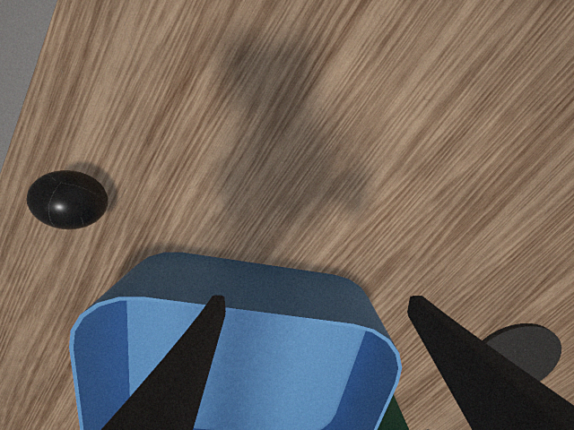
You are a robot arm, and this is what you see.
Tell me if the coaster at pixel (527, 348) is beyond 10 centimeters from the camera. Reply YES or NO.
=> YES
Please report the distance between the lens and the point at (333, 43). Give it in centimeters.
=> 15.0 centimeters
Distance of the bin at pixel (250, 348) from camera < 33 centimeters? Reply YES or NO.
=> YES
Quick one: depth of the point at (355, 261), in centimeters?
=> 20.1 centimeters
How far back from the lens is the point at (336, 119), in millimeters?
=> 165 millimeters
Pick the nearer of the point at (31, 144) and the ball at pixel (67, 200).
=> The ball at pixel (67, 200)
